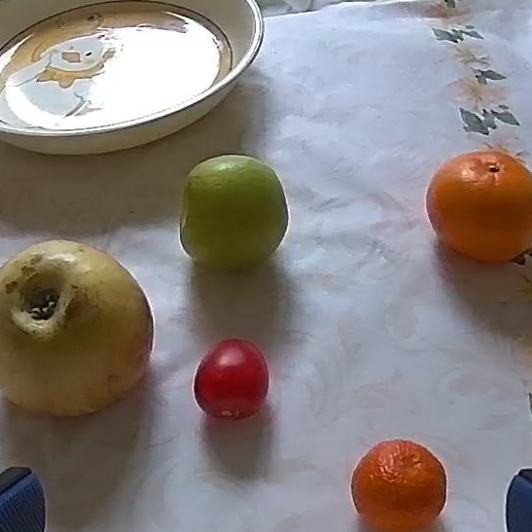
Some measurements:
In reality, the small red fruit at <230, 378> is 29 millimeters wide.
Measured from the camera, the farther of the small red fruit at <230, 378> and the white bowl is the white bowl.
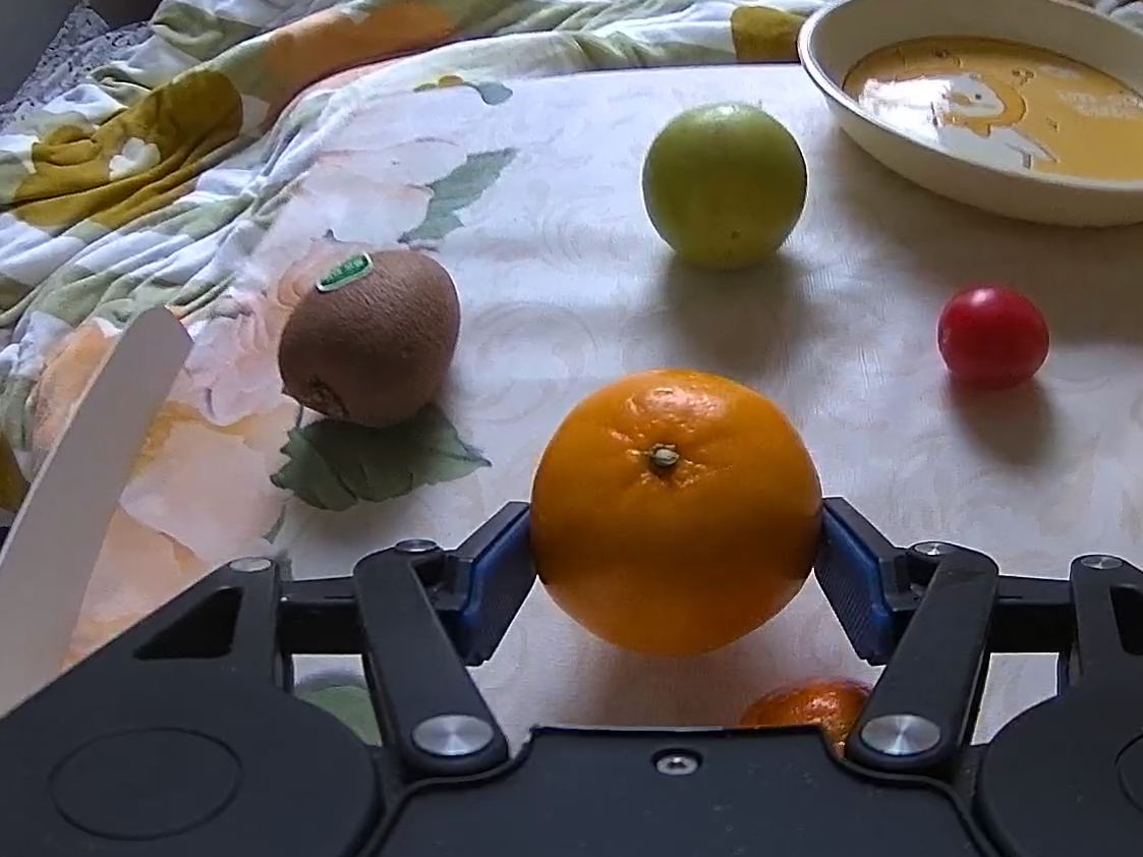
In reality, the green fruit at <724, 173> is 52 millimeters wide.
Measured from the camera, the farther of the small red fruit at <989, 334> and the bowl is the bowl.
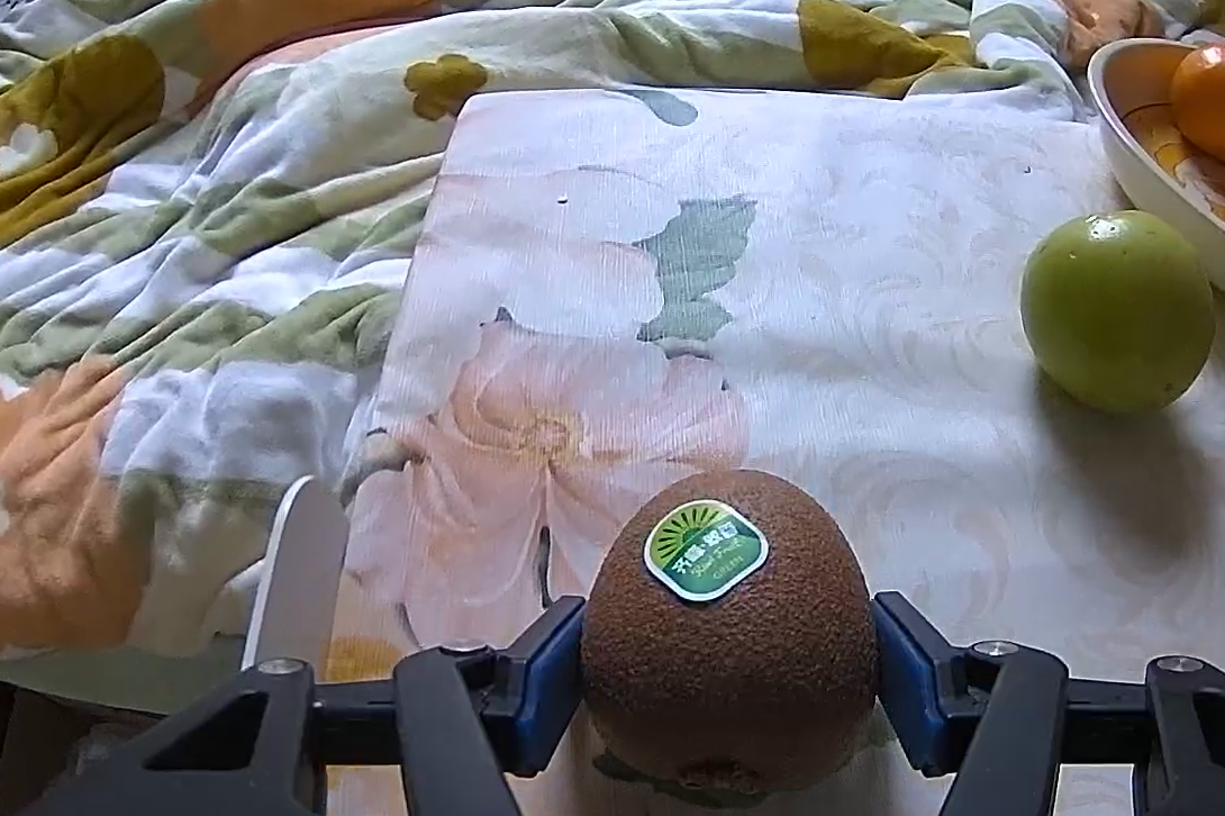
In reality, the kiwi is 45 millimeters wide.
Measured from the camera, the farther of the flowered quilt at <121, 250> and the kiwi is the flowered quilt.
